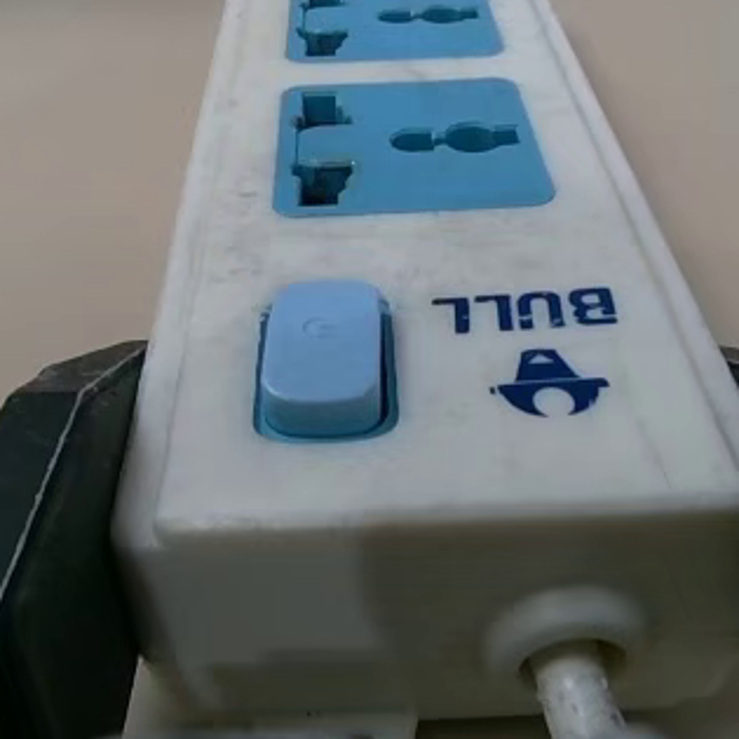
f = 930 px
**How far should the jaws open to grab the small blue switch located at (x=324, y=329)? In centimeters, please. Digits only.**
1.0

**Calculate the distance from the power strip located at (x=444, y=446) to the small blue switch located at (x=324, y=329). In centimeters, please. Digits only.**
1.5

